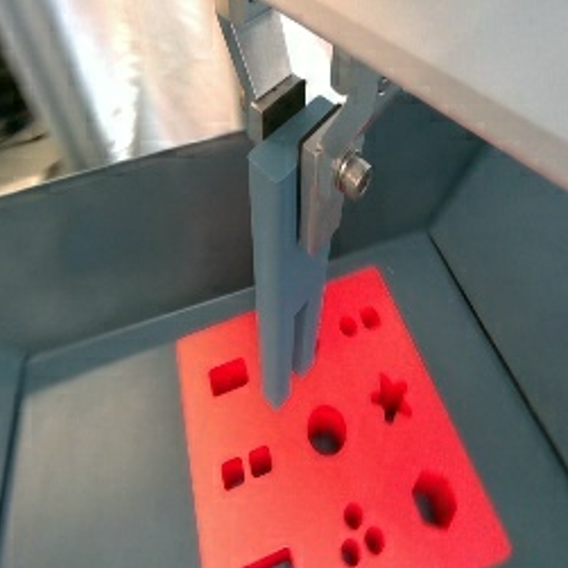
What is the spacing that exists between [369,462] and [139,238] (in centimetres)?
29.2

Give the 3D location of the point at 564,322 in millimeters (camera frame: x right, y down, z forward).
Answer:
(273, 28, 344)

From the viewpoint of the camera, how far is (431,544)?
0.892 ft

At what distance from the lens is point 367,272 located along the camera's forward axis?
15.74 inches

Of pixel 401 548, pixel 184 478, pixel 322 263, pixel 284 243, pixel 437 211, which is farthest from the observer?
pixel 437 211

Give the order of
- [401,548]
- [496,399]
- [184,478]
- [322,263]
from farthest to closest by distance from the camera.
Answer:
[496,399]
[184,478]
[401,548]
[322,263]

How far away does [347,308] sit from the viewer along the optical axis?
37.8 centimetres

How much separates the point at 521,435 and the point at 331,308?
0.214m

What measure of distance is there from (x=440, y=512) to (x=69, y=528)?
1.118 feet

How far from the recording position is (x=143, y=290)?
417 mm

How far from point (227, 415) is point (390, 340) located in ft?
0.557

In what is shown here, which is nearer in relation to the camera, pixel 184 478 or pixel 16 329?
pixel 184 478

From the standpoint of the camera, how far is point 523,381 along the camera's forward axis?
0.373 m

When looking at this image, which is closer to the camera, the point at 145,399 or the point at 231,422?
the point at 231,422

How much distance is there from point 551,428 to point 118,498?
428 mm

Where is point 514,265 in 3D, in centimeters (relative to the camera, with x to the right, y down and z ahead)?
(25.3, -1.5, 38.8)

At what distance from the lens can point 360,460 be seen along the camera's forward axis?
0.303 metres

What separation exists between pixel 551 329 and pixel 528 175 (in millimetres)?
129

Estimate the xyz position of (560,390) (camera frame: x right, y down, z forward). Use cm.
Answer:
(26.8, 7.8, 34.3)

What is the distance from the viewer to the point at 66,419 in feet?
1.240

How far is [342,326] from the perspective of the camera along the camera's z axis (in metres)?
0.378

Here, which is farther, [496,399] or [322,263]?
[496,399]

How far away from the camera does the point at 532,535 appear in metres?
0.317
